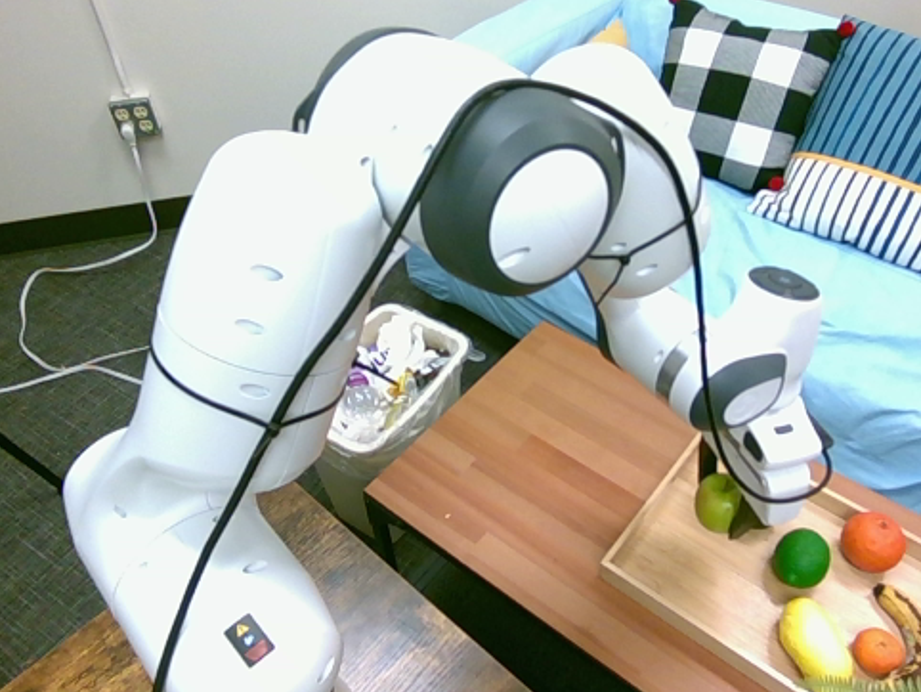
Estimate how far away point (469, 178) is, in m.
0.357
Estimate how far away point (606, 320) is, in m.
0.746
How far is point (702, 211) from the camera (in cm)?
51.5
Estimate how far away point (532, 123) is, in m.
0.357
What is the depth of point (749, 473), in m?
0.816
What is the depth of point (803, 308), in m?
0.694
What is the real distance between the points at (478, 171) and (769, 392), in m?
0.453
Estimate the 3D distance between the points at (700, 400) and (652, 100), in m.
0.318
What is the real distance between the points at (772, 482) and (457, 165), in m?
0.547
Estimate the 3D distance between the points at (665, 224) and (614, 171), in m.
0.120
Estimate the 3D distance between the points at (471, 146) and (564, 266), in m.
0.077
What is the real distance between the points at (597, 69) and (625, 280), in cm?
14.7
